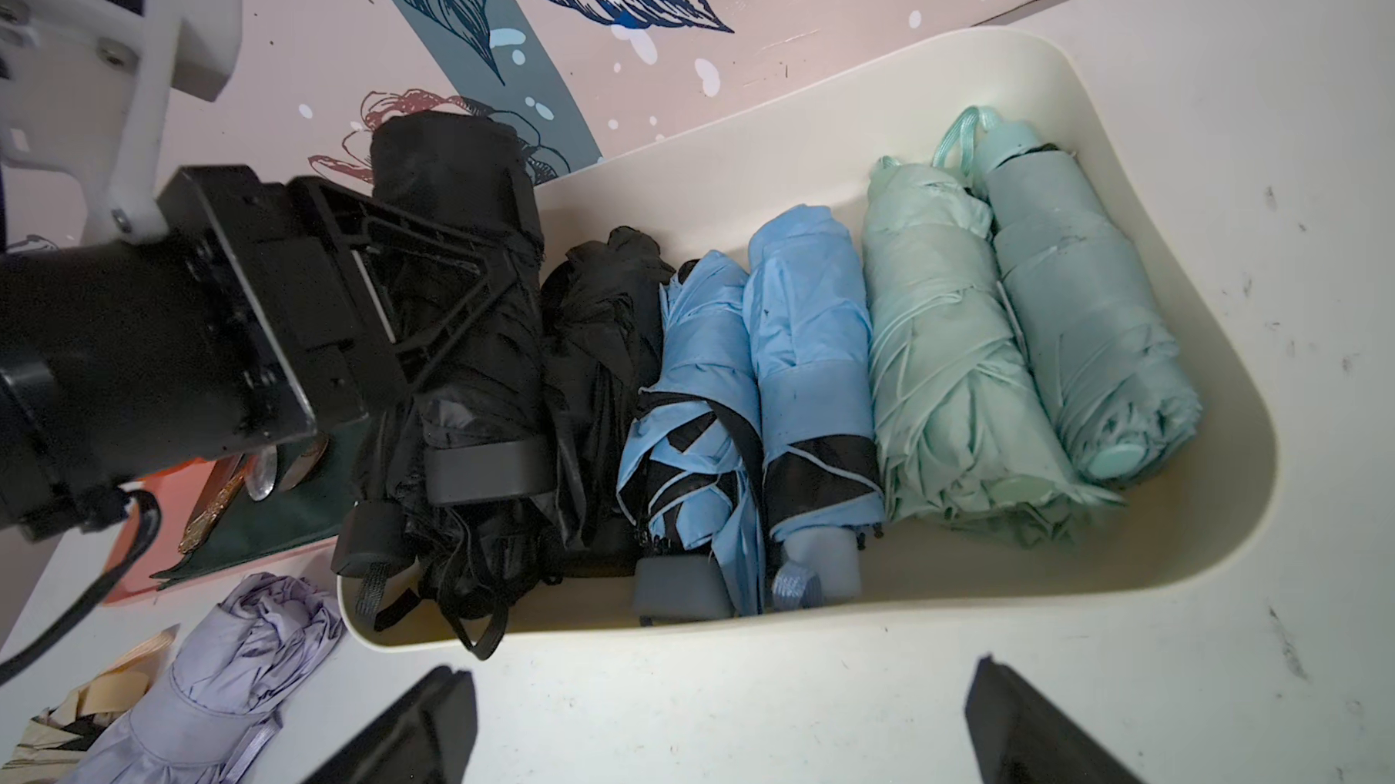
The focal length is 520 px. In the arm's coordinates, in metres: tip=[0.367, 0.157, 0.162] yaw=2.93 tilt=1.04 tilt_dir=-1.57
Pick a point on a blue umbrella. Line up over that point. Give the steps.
Blue umbrella: at (807, 317)
Where the gripper would land: (838, 714)
Gap right in the picture ≈ 0.013 m, after correcting for the viewing angle (in raw pixels, the point is left of the landing spot)
Gap up in the picture ≈ 0.137 m
Picture right, in the arm's axes = (cos(yaw), sin(yaw)) = (cos(2.93), sin(2.93)) = (-0.978, 0.210)
Picture up, in the arm's axes = (-sin(yaw), cos(yaw)) = (-0.210, -0.978)
Move = gap right * picture right + gap up * picture up = 0.013 * (-0.978, 0.210) + 0.137 * (-0.210, -0.978) = (-0.041, -0.131) m
New position = tip + move = (0.367, 0.157) + (-0.041, -0.131) = (0.326, 0.026) m
Distance to move = sqrt((-0.041)^2 + (-0.131)^2) = 0.137 m
Lined up before the move (within 0.02 m)? 0.137 >= 0.02, so no
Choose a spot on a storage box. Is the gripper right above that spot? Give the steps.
Storage box: at (694, 189)
Where the gripper would land: (838, 714)
Gap right in the picture ≈ -0.054 m
Gap up in the picture ≈ 0.268 m
Picture right, in the arm's axes = (cos(yaw), sin(yaw)) = (cos(2.93), sin(2.93)) = (-0.978, 0.210)
Picture up, in the arm's axes = (-sin(yaw), cos(yaw)) = (-0.210, -0.978)
Move = gap right * picture right + gap up * picture up = -0.054 * (-0.978, 0.210) + 0.268 * (-0.210, -0.978) = (-0.003, -0.273) m
New position = tip + move = (0.367, 0.157) + (-0.003, -0.273) = (0.364, -0.116) m
Distance to move = sqrt((-0.003)^2 + (-0.273)^2) = 0.273 m
Lined up (within 0.02 m)? 0.273 >= 0.02, so no
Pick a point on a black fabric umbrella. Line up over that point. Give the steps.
Black fabric umbrella: at (601, 292)
Where the gripper would land: (838, 714)
Gap right in the picture ≈ -0.098 m
Gap up in the picture ≈ 0.184 m
Picture right, in the arm's axes = (cos(yaw), sin(yaw)) = (cos(2.93), sin(2.93)) = (-0.978, 0.210)
Picture up, in the arm's axes = (-sin(yaw), cos(yaw)) = (-0.210, -0.978)
Move = gap right * picture right + gap up * picture up = -0.098 * (-0.978, 0.210) + 0.184 * (-0.210, -0.978) = (0.057, -0.201) m
New position = tip + move = (0.367, 0.157) + (0.057, -0.201) = (0.424, -0.044) m
Distance to move = sqrt(0.057^2 + (-0.201)^2) = 0.209 m
Lined up before the move (within 0.02 m)? 0.209 >= 0.02, so no
